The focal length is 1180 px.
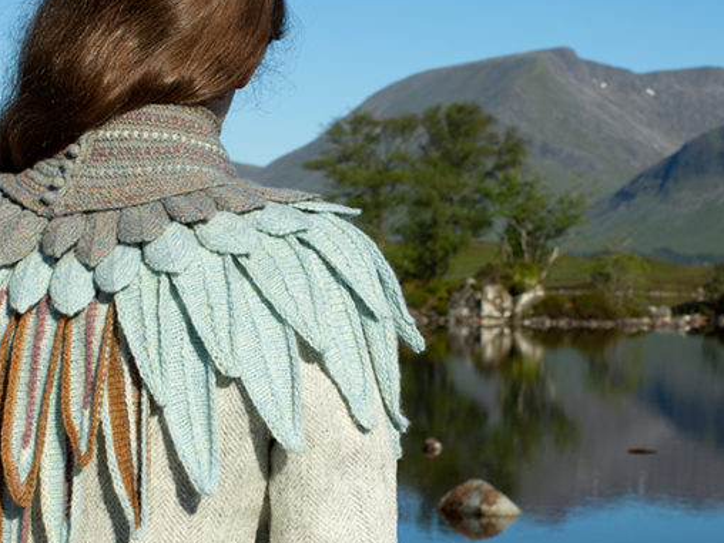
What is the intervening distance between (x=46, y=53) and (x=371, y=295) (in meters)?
0.54

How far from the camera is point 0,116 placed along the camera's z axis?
166 cm

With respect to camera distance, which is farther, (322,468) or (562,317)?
(562,317)

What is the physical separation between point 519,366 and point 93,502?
19.3 meters

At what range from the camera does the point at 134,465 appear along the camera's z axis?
1.31m

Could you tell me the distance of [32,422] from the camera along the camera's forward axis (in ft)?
4.34

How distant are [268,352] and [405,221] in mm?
48103

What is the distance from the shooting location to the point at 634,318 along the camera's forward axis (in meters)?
40.7

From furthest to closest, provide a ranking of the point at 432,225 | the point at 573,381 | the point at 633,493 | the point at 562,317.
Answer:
the point at 432,225, the point at 562,317, the point at 573,381, the point at 633,493

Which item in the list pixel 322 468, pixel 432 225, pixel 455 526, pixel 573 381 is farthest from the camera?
pixel 432 225

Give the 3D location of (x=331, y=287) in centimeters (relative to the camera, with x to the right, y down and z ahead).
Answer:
(-3, 2, 131)

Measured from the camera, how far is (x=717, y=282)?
46.8 metres

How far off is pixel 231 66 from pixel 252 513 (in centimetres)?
55

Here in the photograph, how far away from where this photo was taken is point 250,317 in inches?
50.3

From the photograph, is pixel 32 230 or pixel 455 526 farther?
pixel 455 526

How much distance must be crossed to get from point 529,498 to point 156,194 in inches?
321

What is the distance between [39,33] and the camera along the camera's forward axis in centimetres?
151

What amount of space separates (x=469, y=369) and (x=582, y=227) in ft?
90.1

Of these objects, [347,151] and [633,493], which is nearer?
[633,493]

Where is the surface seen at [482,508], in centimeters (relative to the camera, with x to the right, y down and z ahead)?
(84, 166, 831)

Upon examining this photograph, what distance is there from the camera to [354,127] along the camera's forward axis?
51983 millimetres

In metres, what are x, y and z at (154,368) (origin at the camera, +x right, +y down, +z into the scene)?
(-0.23, 0.11, 1.28)

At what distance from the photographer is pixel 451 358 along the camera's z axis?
71.8ft
